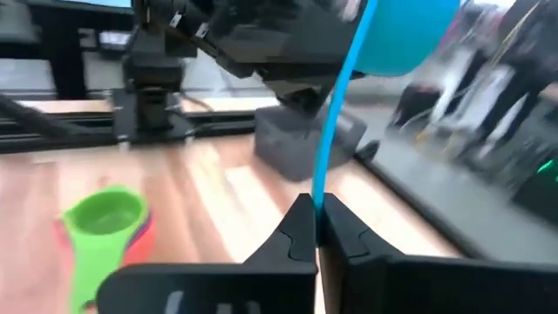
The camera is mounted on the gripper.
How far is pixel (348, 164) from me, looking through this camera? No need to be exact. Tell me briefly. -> About 599 millimeters.
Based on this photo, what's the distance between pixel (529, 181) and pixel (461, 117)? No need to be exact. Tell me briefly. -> 1149 millimeters or so.
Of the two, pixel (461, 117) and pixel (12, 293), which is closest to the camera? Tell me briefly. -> Should be pixel (12, 293).
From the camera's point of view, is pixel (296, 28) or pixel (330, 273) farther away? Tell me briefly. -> Pixel (296, 28), it's more distant.
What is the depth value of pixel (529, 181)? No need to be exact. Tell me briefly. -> Looks like 2460 millimeters.
